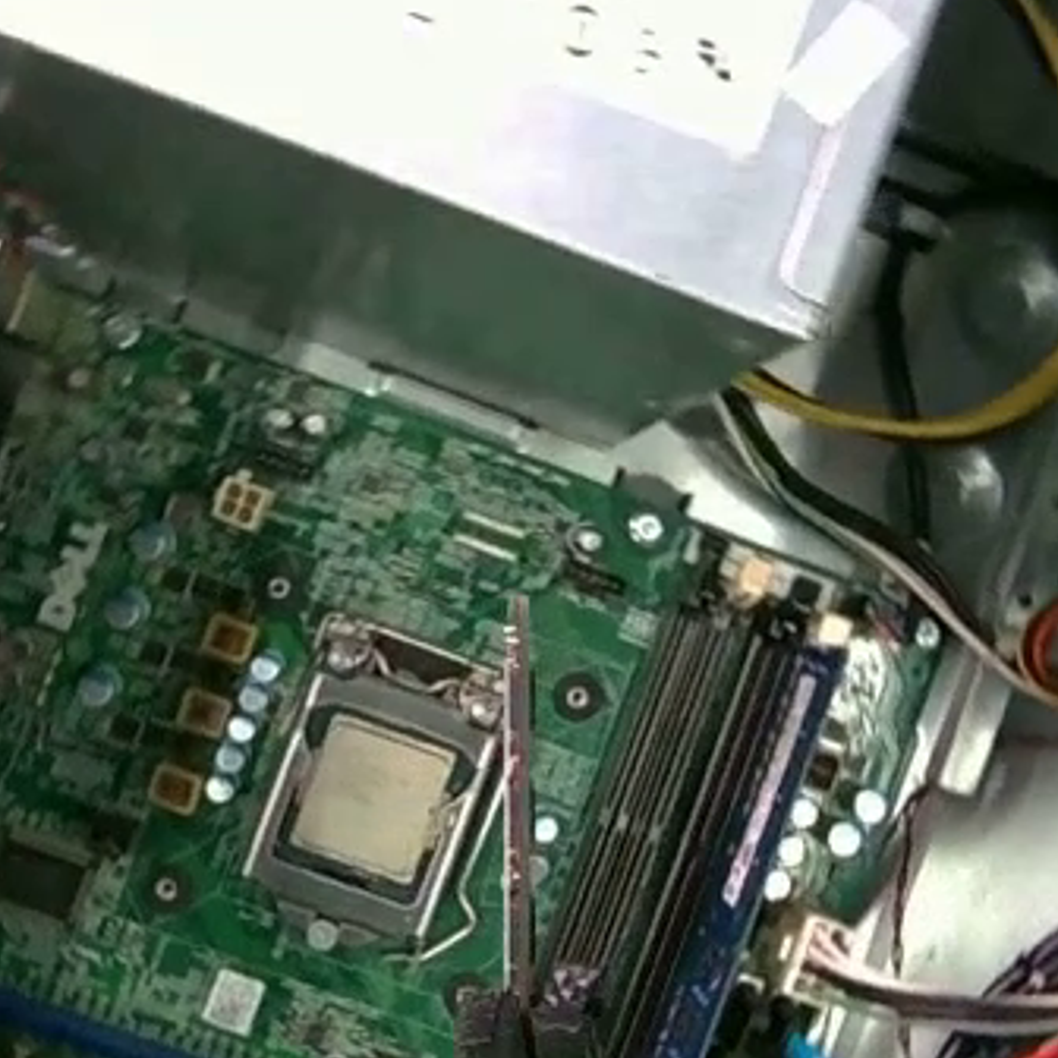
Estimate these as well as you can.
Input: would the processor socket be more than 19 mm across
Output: yes
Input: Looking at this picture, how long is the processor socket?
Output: 68 mm
